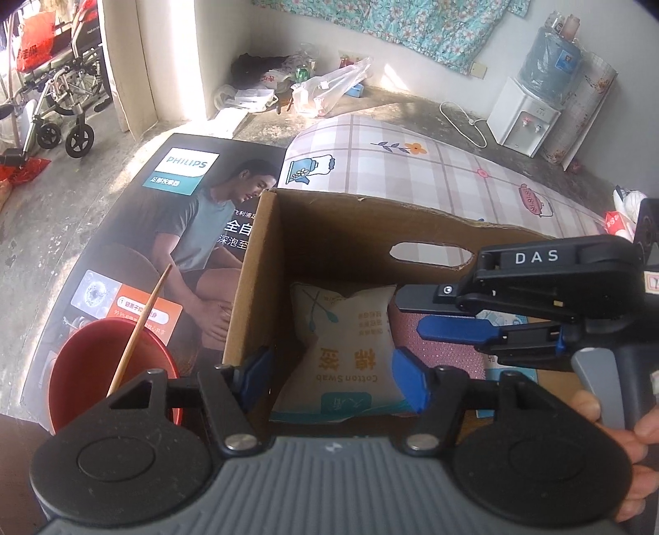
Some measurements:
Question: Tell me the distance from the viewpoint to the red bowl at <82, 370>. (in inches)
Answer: It's roughly 8.9 in from the lens.

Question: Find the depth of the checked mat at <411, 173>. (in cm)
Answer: I'd say 42.2 cm.

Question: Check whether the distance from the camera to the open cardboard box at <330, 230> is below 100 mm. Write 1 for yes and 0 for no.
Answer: 0

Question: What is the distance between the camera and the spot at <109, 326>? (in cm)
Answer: Maybe 23.4 cm.

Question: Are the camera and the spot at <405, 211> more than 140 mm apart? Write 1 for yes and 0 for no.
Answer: 1

